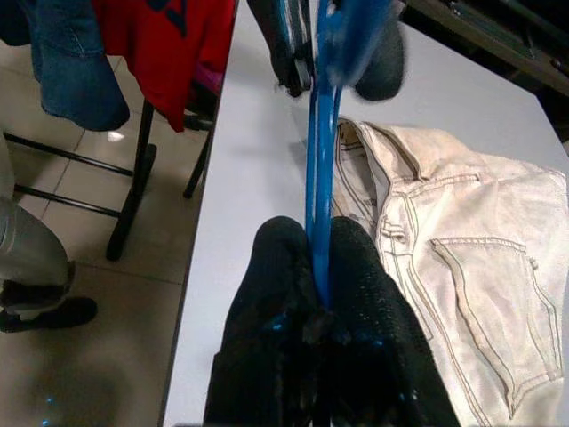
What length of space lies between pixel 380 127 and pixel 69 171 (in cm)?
96.1

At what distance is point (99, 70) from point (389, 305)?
60.5cm

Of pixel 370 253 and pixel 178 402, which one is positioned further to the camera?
pixel 178 402

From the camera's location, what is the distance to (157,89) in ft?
1.961

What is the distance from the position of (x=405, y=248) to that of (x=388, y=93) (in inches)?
7.42

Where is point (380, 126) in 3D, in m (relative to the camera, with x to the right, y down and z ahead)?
(0.088, -0.076, 0.322)

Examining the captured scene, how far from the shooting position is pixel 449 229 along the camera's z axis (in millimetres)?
305

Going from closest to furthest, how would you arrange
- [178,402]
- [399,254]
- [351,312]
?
[351,312] < [178,402] < [399,254]

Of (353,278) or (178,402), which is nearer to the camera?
(353,278)

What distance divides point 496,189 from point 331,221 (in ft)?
1.119

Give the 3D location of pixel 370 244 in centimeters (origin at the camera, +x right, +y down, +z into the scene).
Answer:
(2.0, 0.7, 8.0)

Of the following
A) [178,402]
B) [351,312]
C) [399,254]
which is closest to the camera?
[351,312]

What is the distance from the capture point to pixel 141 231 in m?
0.986

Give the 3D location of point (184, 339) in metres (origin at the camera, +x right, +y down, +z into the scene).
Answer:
(-0.059, 0.077, 0.218)

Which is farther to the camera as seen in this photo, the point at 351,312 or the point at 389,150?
the point at 389,150

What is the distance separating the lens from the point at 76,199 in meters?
0.958

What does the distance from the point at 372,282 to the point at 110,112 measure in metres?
0.653

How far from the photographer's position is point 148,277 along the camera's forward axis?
92.3 centimetres

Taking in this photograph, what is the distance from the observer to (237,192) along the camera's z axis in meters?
0.287

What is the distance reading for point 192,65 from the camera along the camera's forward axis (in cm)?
58.5

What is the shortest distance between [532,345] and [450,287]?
3.72 inches

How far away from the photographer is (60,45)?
483 mm

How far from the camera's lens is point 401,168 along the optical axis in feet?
1.008
